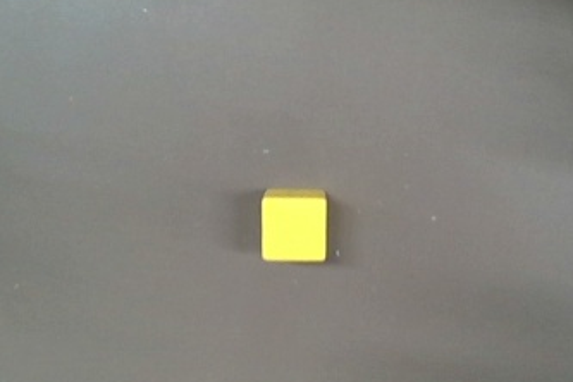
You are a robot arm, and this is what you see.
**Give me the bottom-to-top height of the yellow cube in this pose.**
4.1 centimetres.

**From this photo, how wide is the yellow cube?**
5.0 centimetres.

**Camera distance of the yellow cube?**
52.1 centimetres.

